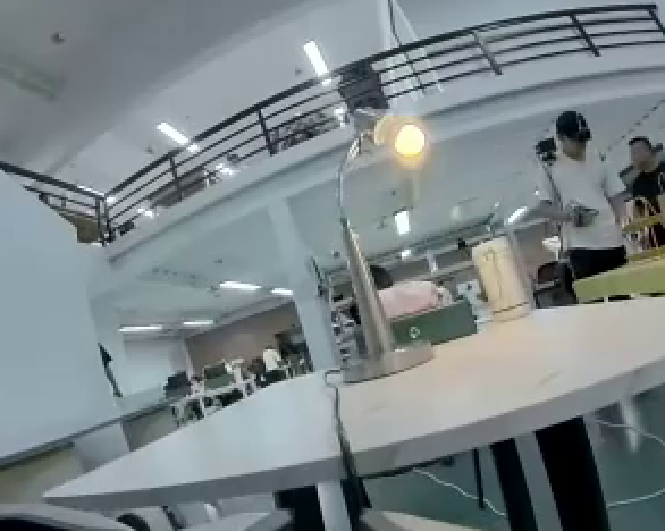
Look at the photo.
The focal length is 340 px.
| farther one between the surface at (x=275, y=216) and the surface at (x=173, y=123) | the surface at (x=173, y=123) |
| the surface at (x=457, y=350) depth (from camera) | 0.49 m |
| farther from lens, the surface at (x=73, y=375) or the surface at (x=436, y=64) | the surface at (x=436, y=64) |
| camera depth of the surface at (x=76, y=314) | 1.81 m |
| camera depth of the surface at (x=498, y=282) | 0.69 m |
